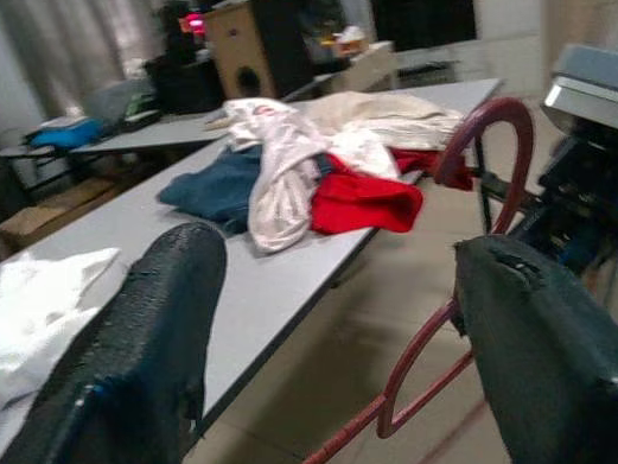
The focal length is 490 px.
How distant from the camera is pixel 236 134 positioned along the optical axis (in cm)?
81.4

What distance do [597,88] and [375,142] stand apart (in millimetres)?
619

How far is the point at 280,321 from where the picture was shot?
52.3 cm

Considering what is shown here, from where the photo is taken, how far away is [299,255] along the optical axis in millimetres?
632

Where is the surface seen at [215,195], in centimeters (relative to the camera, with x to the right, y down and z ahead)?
(-15.3, -5.9, 78.3)

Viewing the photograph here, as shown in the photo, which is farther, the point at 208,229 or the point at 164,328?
the point at 208,229

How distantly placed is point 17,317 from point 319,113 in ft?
2.216

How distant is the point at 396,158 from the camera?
80.2 centimetres

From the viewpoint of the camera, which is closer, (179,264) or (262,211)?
(179,264)

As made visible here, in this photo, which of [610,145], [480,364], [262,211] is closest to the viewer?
[480,364]

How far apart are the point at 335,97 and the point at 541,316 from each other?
998 mm

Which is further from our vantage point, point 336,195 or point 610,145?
point 336,195

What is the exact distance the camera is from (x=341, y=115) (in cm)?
95.6

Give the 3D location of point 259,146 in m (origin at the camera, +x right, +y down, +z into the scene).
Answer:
(-0.083, -0.142, 0.800)

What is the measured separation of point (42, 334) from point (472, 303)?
56.3cm

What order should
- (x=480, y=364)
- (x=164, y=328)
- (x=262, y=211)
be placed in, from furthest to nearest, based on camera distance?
(x=262, y=211) → (x=480, y=364) → (x=164, y=328)

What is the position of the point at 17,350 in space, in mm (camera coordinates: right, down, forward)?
(-317, 129, 520)

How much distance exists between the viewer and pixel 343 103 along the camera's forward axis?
977mm

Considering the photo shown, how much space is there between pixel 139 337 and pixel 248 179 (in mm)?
721

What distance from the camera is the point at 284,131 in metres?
0.759

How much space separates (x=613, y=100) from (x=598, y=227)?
0.206ft

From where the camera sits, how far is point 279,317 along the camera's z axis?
529 millimetres

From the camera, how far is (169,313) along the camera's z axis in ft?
0.221
